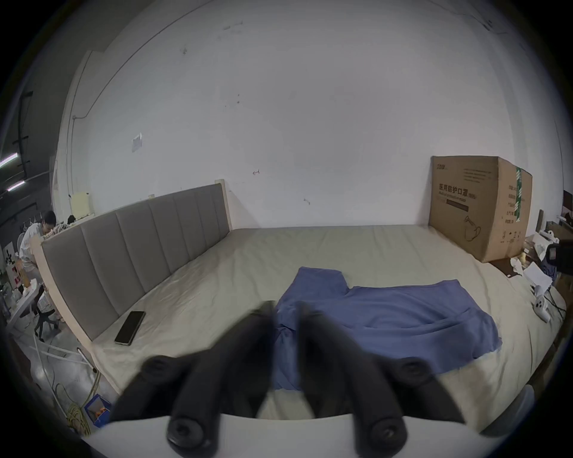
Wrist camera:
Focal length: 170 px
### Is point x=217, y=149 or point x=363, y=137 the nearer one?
Closer: point x=363, y=137

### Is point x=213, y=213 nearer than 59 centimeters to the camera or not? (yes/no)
no

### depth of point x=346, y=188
104.5 centimeters from the camera.

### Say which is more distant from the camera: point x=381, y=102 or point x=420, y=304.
Point x=381, y=102 lies farther out.

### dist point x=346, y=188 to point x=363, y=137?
I'd say 36.5 centimeters.

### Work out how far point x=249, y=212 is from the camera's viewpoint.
Roughly 122.4 centimeters.

